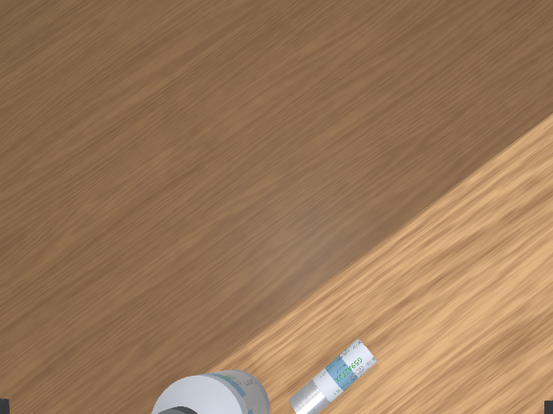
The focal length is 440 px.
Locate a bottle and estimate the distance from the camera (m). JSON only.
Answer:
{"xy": [210, 409], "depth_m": 0.245}

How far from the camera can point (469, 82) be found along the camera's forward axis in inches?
41.81

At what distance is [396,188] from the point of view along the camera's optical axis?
3.312 ft

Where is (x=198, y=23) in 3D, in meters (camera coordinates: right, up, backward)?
(-0.222, 0.521, -1.246)

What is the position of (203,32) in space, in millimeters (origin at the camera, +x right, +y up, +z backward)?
(-206, 491, -1234)

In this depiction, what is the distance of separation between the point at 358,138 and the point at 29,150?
89.1 centimetres

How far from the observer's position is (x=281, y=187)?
1053mm

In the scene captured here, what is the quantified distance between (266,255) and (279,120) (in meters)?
0.347

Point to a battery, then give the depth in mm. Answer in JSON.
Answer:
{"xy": [332, 380], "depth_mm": 320}

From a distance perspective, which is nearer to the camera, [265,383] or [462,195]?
[265,383]

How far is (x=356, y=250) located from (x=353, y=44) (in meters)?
0.543

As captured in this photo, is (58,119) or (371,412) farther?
(58,119)

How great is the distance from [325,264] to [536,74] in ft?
2.175

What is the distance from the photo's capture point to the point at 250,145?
1.101 meters

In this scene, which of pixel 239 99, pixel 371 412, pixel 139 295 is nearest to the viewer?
pixel 371 412

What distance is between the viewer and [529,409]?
0.314m

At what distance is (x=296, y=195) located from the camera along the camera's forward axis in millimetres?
1042

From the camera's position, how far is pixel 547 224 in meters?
0.351

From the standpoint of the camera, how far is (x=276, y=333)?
14.05 inches
